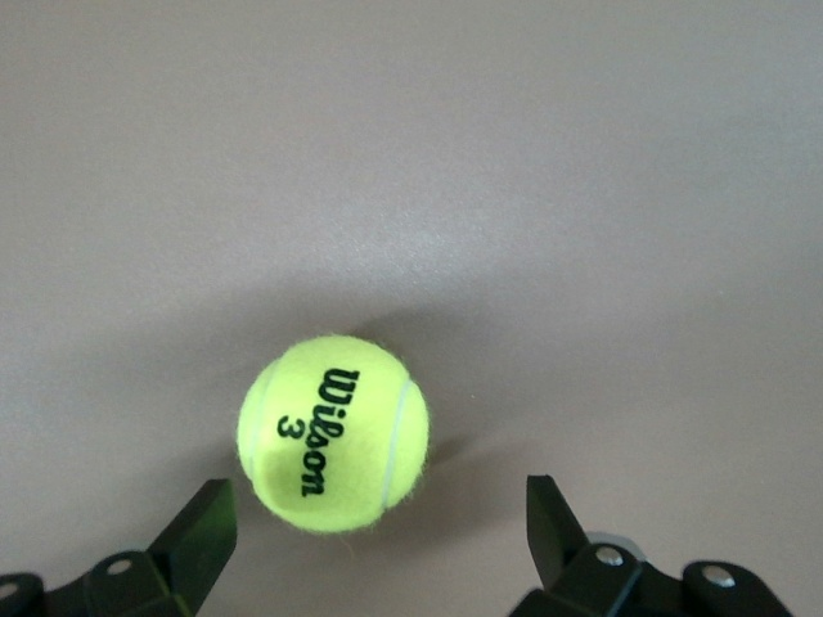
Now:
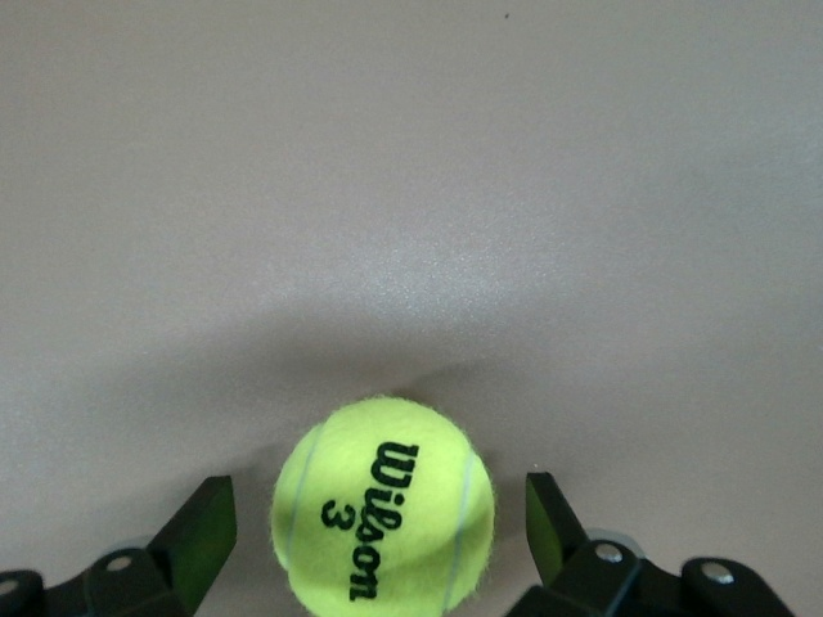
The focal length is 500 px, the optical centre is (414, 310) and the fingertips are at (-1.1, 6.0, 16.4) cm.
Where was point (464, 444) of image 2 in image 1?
[402, 372]
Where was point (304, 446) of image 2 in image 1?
[263, 376]
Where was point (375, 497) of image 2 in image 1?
[321, 412]
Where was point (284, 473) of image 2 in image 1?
[247, 399]
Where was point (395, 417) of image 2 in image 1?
[341, 349]
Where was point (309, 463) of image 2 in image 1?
[267, 388]
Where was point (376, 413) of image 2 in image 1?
[325, 346]
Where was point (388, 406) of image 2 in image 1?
[337, 341]
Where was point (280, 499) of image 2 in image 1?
[244, 419]
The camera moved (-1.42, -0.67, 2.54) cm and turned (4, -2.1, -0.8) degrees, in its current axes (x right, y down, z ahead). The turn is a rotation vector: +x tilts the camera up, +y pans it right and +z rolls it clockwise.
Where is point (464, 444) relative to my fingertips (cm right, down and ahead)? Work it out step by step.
Match in image 1: (402, 372)
Lens distortion: small
With the camera's turn undone = (402, 372) rotated by (-4, 2.1, 0.8) degrees = (419, 408)
Shift in x = 419 - 464 = -45 px
Pixels from centre = 419 - 414 = 5 px
Depth = (focal length * move right - pixels from centre * move ahead) / shift = (500 * (-1.42) - 5 * 2.54) / (-45) = (-710 - 12.7) / (-45) = -722.7 / (-45) = 16.1 cm
Right of the camera = (x - centre x) * depth / focal length = (464 - 414) * 16.1 / 500 = 1.6 cm
Down from the camera = (y - centre y) * depth / focal length = (444 - 310) * 16.1 / 500 = 4.3 cm
Offset = (right, down, depth) - fingertips = (1.6, 4.3, 16.1) - (-1.1, 6.0, 16.4) = (2.7, -1.7, -0.3) cm
If I closed now, would that point be between the fingertips? maybe
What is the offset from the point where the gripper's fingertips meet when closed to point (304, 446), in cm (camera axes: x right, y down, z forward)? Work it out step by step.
Match in image 1: (263, 376)
Lens distortion: small
With the camera's turn undone = (263, 376) rotated by (-4, 2.1, 0.8) degrees = (280, 409)
Shift in y = 409 - 446 = -37 px
Pixels from centre = 409 - 310 = 99 px
Depth = (focal length * move down - pixels from centre * move ahead) / shift = (500 * (-0.67) - 99 * 2.54) / (-37) = (-335 - 251.46) / (-37) = -586.46 / (-37) = 15.9 cm
Right of the camera = (x - centre x) * depth / focal length = (304 - 414) * 15.9 / 500 = -3.5 cm
Down from the camera = (y - centre y) * depth / focal length = (446 - 310) * 15.9 / 500 = 4.3 cm
Offset = (right, down, depth) - fingertips = (-3.5, 4.3, 15.9) - (-1.1, 6.0, 16.4) = (-2.4, -1.7, -0.5) cm
If I closed now, would that point be between the fingertips? maybe
